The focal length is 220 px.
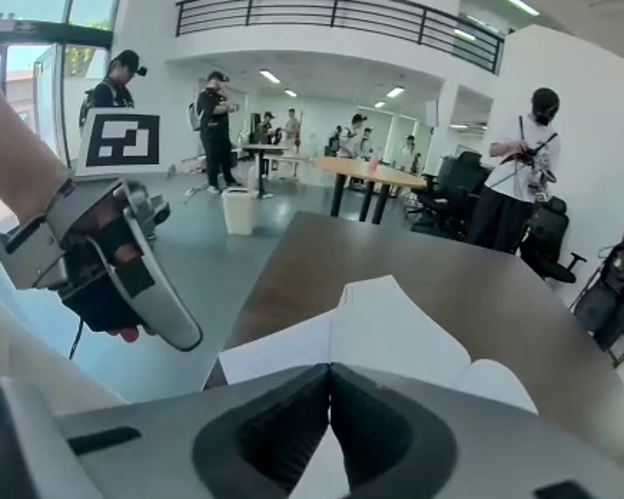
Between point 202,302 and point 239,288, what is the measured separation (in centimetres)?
28.3

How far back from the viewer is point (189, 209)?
264.5 centimetres

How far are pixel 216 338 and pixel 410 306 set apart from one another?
3.806ft

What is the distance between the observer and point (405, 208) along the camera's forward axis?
3.456 m

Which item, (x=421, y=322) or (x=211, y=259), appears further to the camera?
(x=211, y=259)

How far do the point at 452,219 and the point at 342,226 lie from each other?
2.802 metres

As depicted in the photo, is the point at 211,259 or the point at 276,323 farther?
the point at 211,259

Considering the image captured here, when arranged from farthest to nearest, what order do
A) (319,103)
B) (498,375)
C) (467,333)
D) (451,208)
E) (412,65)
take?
(319,103) → (412,65) → (451,208) → (467,333) → (498,375)

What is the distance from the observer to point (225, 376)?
0.207m

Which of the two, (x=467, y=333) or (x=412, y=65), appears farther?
(x=412, y=65)

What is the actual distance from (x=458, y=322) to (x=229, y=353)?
13.87 inches

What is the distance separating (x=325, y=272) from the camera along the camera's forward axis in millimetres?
391

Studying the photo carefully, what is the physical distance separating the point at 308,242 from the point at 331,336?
0.823 ft

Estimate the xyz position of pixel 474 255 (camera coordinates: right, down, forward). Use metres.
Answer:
(0.483, 0.013, 0.546)

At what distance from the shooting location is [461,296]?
1.210 ft

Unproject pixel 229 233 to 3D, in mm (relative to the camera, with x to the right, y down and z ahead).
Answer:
(-863, -168, 2215)

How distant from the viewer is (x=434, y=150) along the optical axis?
11.008ft

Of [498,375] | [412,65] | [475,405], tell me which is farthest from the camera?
[412,65]

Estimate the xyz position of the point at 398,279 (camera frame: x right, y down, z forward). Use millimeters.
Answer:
(168, 58, 397)

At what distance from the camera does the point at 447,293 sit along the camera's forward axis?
372mm

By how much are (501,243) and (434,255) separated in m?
1.415

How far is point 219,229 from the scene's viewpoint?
2.266 meters

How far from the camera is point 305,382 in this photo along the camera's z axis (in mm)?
83
